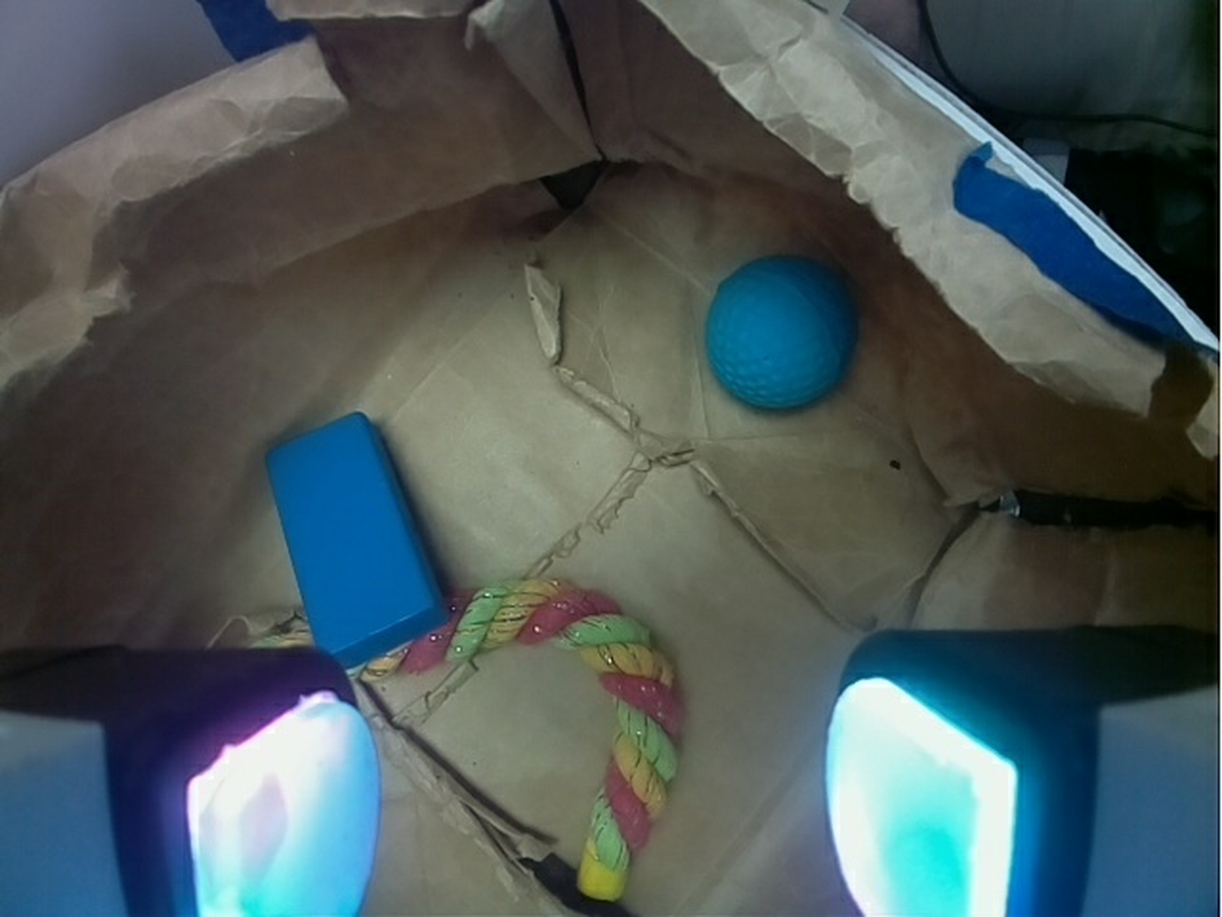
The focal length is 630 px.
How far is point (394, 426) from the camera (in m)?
0.182
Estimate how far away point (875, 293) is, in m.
0.167
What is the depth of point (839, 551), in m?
0.175
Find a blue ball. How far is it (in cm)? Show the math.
Position in the image: (783, 335)
Endpoints: (781, 255), (781, 409)
Span in pixels = 409 - 255 = 154 px
True span ~ 4.0 cm
Depth = focal length * true span / span in pixels = 630 * 4.0 / 154 = 16.4 cm
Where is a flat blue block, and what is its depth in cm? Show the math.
Position in the image: (350, 537)
Endpoints: (292, 562), (413, 519)
Span in pixels = sqrt((413 - 292)**2 + (562 - 519)**2) = 128 px
True span ~ 3.1 cm
Depth = focal length * true span / span in pixels = 630 * 3.1 / 128 = 15.3 cm
